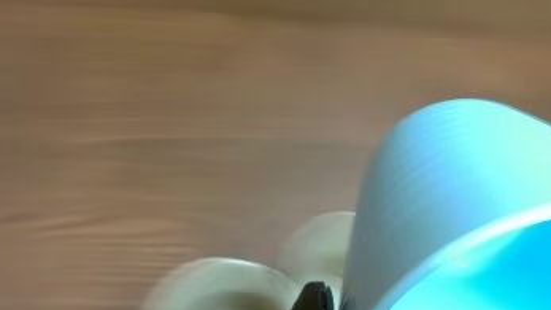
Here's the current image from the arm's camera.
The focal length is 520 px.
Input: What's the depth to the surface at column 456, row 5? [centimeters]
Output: Around 58.8 centimetres.
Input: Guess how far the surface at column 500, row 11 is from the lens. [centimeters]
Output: It's 58.8 centimetres away.
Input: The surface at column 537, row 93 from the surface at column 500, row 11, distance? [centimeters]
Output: roughly 10.9 centimetres
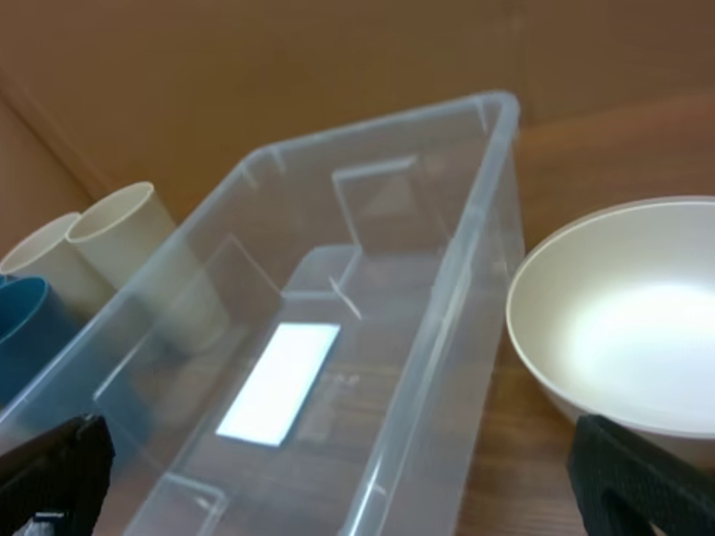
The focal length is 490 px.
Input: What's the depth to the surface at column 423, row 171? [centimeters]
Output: Around 43.7 centimetres.
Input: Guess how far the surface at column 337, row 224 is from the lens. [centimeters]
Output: It's 52.2 centimetres away.
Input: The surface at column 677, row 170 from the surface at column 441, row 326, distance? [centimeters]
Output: roughly 34.1 centimetres
